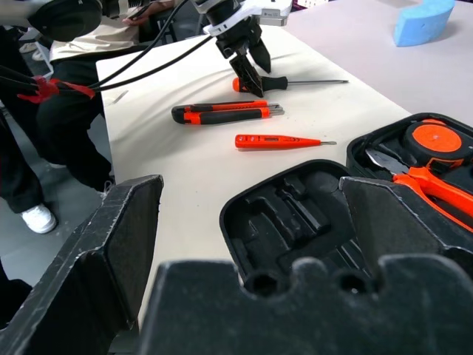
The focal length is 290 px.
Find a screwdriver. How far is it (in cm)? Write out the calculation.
Position in the image: (244, 140)
Endpoints: (235, 142), (335, 142)
Span in pixels = 335 - 235 = 100 px
Actual span ≈ 12.0 cm
Depth = focal length × actual span / span in pixels = 290 × 12.0 / 100 = 34.8 cm
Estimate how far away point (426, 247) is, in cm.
6.1
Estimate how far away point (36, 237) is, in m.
1.163
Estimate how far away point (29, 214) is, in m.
1.162
